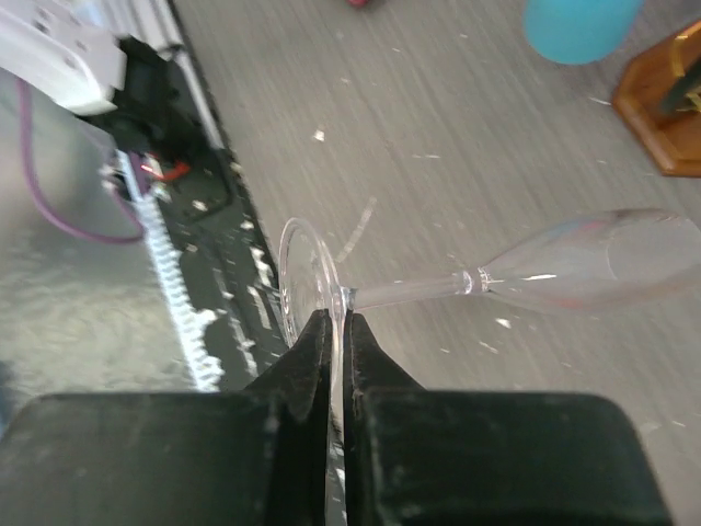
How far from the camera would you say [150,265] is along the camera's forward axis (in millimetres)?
507

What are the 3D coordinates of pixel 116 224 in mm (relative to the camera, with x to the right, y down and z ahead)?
(-279, -54, 524)

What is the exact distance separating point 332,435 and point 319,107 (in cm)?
44.6

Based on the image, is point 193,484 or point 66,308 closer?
point 193,484

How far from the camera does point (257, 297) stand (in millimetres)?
476

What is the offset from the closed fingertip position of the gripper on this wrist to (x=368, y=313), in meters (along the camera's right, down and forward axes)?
(0.027, 0.030, 0.299)

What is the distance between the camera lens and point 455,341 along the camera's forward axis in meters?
0.428

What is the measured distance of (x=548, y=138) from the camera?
1.414ft

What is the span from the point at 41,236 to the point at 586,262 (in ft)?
2.003

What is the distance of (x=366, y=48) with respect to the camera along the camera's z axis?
1.587ft

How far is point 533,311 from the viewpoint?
415mm

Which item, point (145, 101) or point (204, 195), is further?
point (204, 195)

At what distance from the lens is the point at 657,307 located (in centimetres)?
39.3

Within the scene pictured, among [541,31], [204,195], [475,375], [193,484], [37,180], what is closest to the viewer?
[193,484]

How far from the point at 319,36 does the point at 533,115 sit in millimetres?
258

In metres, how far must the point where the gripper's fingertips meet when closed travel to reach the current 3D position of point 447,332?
0.303

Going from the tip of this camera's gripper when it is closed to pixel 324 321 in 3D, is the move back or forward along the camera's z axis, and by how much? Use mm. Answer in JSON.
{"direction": "back", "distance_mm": 20}

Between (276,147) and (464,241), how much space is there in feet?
0.774

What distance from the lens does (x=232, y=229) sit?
0.490 meters

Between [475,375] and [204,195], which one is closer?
[475,375]

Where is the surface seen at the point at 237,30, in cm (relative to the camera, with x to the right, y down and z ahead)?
(-13.2, -29.1, 52.3)

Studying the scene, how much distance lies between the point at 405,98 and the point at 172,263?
32.4cm

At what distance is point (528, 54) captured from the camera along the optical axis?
17.52 inches

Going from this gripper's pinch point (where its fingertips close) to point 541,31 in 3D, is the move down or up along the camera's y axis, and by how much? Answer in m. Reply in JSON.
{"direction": "up", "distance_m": 0.204}

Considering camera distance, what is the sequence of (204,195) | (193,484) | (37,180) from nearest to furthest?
(193,484)
(204,195)
(37,180)

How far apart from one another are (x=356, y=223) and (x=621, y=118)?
0.281m

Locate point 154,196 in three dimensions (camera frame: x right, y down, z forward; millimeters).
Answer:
(-228, -86, 515)
